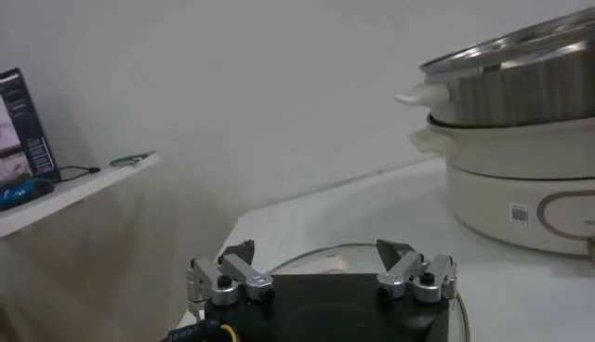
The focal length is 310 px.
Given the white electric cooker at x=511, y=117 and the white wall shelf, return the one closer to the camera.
The white electric cooker
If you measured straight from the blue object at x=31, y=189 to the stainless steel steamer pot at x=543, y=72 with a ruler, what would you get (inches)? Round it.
~26 inches
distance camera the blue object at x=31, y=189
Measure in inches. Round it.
~18 inches
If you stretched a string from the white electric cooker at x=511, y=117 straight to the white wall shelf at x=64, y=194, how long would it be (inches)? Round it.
~22 inches
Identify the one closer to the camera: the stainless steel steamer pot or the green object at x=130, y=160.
The stainless steel steamer pot
